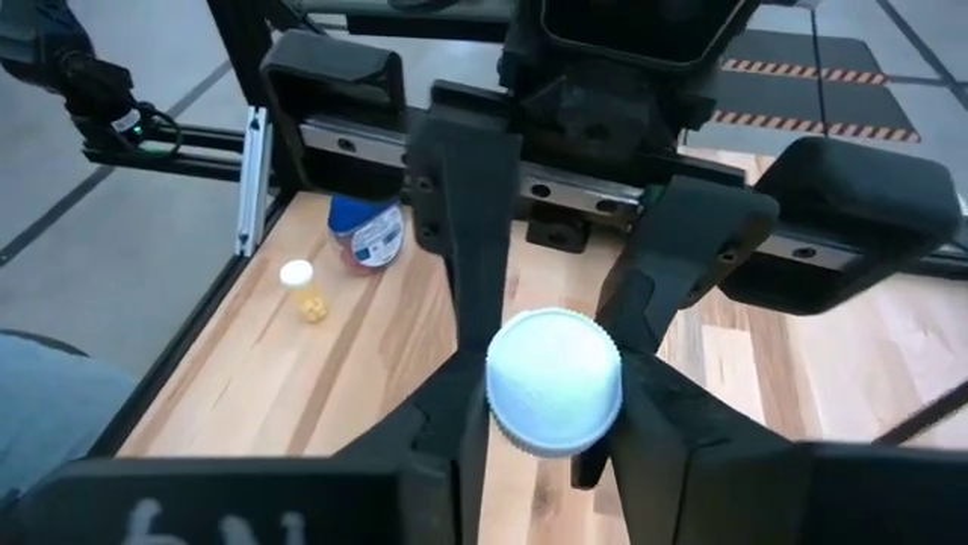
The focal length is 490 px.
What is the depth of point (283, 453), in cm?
37.6
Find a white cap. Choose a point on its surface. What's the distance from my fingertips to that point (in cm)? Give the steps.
Where the fingertips would meet: at (537, 358), depth ≈ 10.9 cm
White cap: at (552, 376), depth ≈ 8.9 cm
Forward = object depth − fingertip depth = 8.9 − 10.9 = -2.0 cm
Right of the fingertips ≈ 0.1 cm
Down from the fingertips ≈ 0.0 cm
Total distance = √(forward² + right² + down²) = √((-2.0)² + 0.1² + 0.0²) = 2.0 cm
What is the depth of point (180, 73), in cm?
221.1
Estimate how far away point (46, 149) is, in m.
1.830
